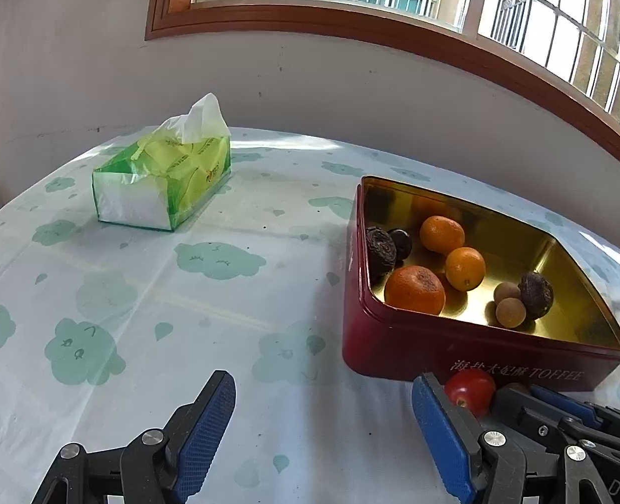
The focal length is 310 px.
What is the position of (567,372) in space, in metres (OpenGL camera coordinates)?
(0.171, -0.073, -0.139)

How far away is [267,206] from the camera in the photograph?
0.304 m

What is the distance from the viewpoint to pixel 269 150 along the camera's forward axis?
1.505ft

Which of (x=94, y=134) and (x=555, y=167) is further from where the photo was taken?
(x=94, y=134)

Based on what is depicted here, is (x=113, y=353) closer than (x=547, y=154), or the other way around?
(x=113, y=353)

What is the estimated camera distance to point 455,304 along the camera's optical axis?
220 millimetres

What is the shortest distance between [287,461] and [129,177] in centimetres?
24.2

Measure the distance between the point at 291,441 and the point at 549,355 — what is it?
15.1 centimetres

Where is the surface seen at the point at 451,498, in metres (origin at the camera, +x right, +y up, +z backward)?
(0.068, -0.115, -0.099)

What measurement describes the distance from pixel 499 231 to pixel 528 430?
0.754ft

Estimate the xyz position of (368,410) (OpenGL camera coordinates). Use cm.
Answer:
(3.0, -8.0, -14.0)

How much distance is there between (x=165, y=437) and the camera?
66 millimetres

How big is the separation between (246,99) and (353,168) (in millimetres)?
368

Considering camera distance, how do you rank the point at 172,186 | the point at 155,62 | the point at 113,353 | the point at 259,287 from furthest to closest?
the point at 155,62 → the point at 172,186 → the point at 259,287 → the point at 113,353

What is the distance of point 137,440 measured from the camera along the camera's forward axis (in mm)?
63

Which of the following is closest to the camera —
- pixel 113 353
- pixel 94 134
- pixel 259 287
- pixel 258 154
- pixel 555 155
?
pixel 113 353

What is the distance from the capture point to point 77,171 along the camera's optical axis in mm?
357

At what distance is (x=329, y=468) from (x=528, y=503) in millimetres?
119

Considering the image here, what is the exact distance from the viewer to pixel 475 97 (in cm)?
53.9

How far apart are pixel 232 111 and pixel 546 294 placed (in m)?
0.696

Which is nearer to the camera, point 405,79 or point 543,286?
point 543,286

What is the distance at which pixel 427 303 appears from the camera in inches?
6.90

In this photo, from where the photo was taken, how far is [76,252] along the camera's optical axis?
0.208 meters
